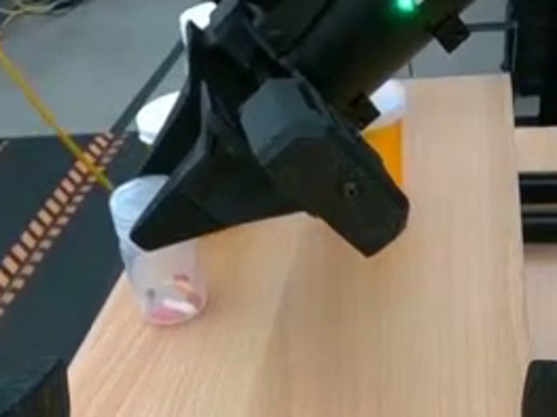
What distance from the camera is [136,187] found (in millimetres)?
296

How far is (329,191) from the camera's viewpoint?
196 millimetres

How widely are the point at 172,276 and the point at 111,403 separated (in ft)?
0.203

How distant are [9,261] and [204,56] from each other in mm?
1973

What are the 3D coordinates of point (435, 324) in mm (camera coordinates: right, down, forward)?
(65, 49, 290)

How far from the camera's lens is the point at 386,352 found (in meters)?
0.281

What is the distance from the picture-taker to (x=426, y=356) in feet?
0.907

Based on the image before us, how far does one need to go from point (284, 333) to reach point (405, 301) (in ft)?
0.181

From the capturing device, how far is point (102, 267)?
6.477 feet

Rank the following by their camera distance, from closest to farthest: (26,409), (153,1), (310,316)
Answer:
(26,409) < (310,316) < (153,1)

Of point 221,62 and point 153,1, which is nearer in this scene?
point 221,62

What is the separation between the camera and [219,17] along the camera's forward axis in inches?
11.29

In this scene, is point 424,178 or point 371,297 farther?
point 424,178

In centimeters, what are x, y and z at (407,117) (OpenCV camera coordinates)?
(7.9, -5.6, 44.2)

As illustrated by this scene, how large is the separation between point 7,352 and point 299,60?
1.705 meters

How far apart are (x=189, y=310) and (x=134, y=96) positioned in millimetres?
2711

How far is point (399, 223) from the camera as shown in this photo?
20.7 cm

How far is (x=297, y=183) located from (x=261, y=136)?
0.016m

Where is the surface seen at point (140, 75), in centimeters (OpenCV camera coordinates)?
(-62.1, -59.0, 310.1)

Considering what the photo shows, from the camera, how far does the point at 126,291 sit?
0.339 m

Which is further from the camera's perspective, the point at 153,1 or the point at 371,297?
the point at 153,1

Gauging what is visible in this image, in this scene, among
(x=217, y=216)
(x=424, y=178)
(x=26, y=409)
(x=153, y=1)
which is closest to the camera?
(x=26, y=409)

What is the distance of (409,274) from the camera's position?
0.319 meters
